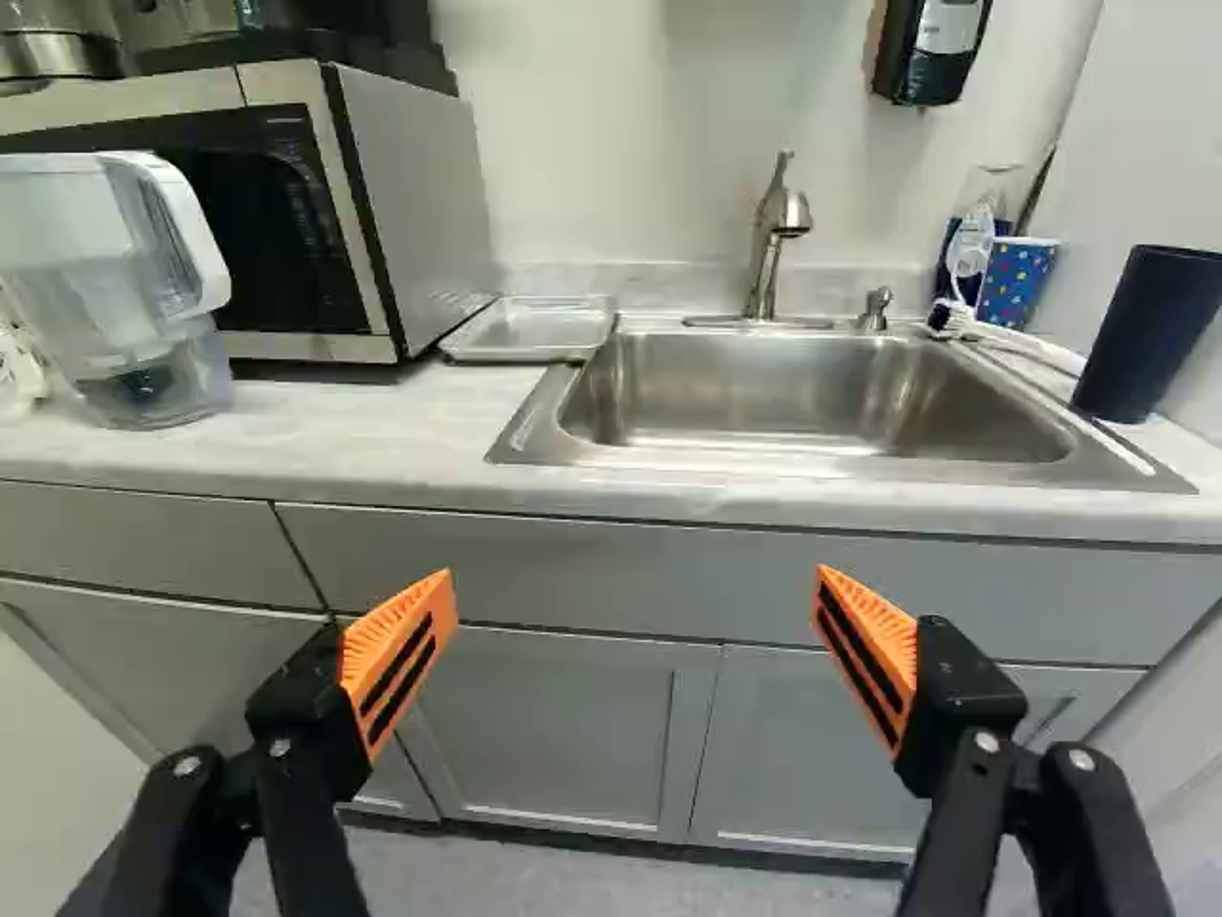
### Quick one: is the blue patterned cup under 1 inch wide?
no

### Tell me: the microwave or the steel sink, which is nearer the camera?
the microwave

